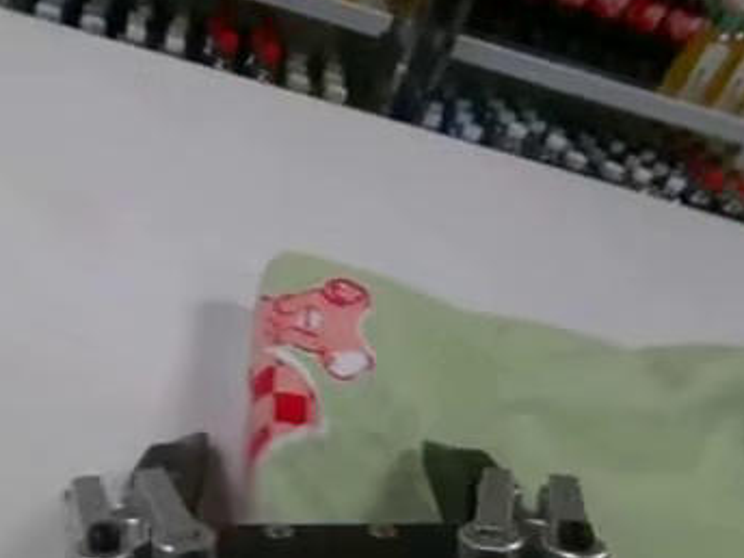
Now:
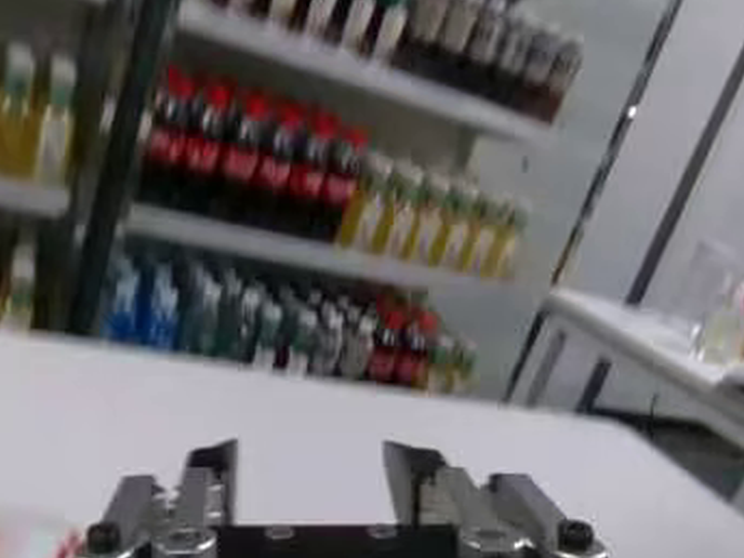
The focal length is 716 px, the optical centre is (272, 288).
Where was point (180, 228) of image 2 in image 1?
[498, 58]
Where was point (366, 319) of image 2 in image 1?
[674, 177]
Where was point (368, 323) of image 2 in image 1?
[677, 181]
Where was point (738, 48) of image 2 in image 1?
out of view
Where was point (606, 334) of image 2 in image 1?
out of view
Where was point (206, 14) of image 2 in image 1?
out of view
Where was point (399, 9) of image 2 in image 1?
out of view
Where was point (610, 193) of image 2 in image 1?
out of view
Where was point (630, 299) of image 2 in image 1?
out of view
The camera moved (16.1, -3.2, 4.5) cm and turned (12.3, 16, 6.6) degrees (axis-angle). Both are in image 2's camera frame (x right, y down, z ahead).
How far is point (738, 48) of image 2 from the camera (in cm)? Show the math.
In image 1: out of view, so can't triangulate
Depth by eye ≈ 250.8 cm
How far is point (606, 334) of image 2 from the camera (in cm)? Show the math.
In image 1: out of view, so can't triangulate
Depth by eye ≈ 129.0 cm
